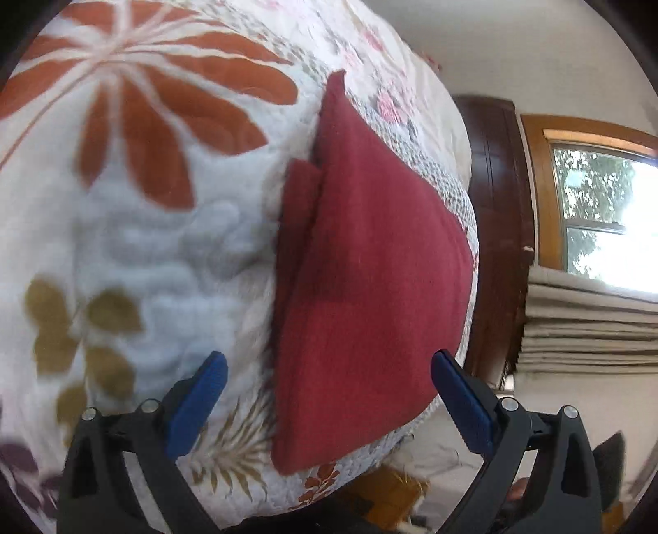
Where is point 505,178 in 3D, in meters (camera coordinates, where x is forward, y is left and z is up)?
(1.033, -0.950, 0.531)

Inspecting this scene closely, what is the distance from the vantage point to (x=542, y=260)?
96.4 centimetres

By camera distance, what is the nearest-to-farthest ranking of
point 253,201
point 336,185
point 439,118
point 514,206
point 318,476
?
point 253,201 → point 336,185 → point 318,476 → point 439,118 → point 514,206

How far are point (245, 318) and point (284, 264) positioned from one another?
0.04 meters

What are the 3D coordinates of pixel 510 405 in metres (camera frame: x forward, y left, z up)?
(0.060, -0.062, -0.043)

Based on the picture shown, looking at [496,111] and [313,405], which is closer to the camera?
[313,405]

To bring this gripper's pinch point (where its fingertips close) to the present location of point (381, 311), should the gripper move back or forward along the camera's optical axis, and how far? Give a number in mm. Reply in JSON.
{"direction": "forward", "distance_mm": 34}

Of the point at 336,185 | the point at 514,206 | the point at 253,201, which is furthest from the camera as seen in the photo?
the point at 514,206

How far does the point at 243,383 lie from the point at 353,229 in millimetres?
105

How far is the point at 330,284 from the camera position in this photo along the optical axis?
0.14m

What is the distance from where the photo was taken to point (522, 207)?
0.99 m

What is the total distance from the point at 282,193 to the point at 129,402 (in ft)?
0.41

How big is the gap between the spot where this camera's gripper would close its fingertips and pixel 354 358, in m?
0.04

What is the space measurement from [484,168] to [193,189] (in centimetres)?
146.5

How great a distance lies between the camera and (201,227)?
0.300 feet

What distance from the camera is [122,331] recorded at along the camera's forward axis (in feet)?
0.23

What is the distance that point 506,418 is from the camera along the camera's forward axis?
0.06 metres

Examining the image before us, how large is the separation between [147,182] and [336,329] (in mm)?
123

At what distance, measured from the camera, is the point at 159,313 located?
0.08 m

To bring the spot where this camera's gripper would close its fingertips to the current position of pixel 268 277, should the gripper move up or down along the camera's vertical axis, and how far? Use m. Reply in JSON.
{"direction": "up", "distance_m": 0.034}

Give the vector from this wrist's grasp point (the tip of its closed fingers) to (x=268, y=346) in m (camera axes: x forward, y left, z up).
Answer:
(0.005, 0.034, -0.005)

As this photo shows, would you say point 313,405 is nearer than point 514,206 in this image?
Yes

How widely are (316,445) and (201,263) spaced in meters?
0.14

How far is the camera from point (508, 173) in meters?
1.02

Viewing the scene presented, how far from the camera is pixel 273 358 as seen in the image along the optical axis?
139 millimetres

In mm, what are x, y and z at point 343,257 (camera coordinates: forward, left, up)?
(137, -8, 11)

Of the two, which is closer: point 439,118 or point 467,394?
point 467,394
